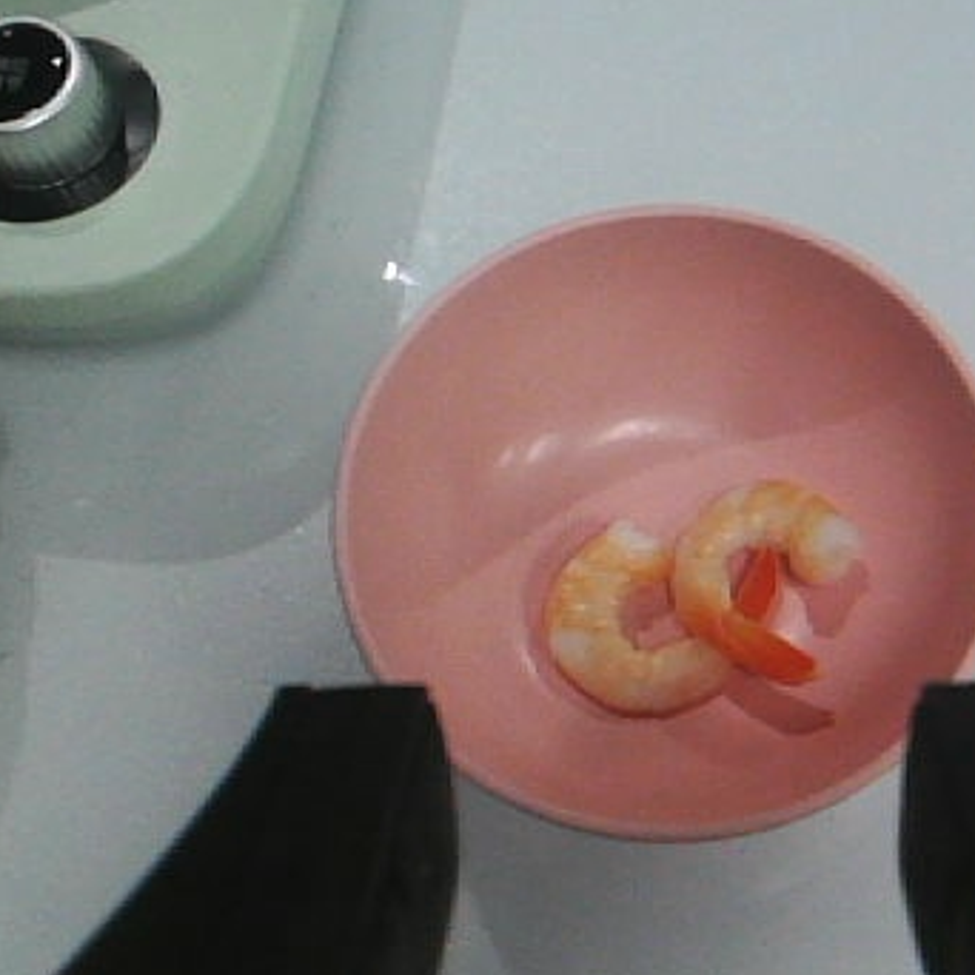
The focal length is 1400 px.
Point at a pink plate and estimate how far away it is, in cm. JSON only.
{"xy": [637, 360], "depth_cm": 33.3}
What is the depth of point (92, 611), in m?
0.34
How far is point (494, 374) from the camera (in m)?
0.32
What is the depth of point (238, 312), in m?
0.37
